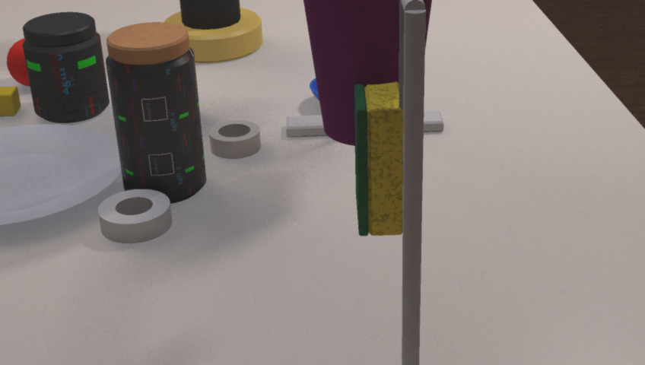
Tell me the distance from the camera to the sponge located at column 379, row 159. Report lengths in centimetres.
57.5 centimeters
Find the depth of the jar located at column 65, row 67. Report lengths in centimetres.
101.1 centimeters
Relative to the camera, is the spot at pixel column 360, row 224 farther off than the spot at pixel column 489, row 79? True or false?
False
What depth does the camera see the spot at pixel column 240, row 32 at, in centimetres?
118.9 centimeters
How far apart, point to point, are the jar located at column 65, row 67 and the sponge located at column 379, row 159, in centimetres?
54.0 centimeters
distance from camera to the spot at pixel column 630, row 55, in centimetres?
318.7 centimeters
